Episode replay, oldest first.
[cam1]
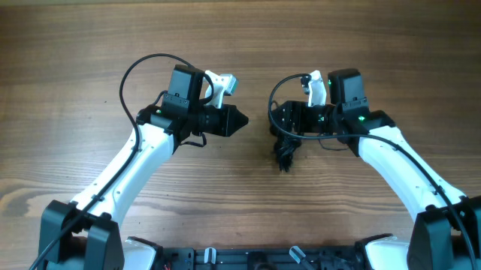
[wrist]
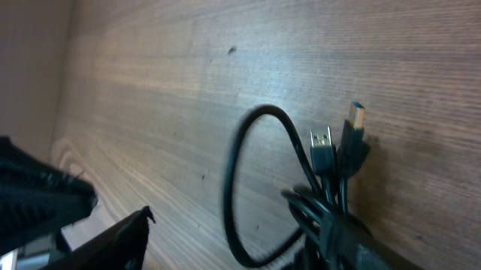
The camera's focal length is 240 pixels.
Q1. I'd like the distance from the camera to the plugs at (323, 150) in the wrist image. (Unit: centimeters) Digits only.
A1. 15.0

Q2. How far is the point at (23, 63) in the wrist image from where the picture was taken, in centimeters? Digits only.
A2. 66.3

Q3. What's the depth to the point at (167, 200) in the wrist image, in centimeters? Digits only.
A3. 33.2

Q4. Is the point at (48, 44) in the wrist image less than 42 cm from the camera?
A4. no

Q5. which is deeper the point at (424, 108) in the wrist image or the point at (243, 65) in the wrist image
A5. point at (243, 65) in the wrist image

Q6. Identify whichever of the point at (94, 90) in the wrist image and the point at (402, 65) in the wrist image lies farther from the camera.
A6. point at (94, 90) in the wrist image

